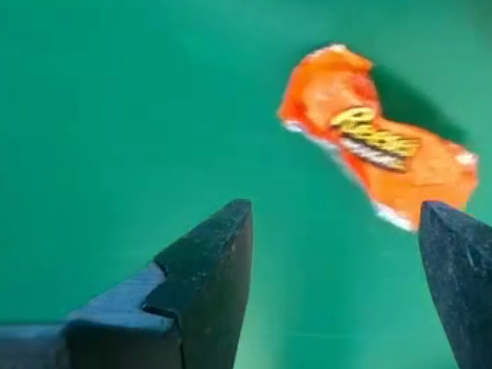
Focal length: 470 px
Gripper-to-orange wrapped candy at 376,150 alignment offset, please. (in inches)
0.6 inches to the right; 0.0 inches up

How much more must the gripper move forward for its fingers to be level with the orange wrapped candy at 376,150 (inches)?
1.9 inches

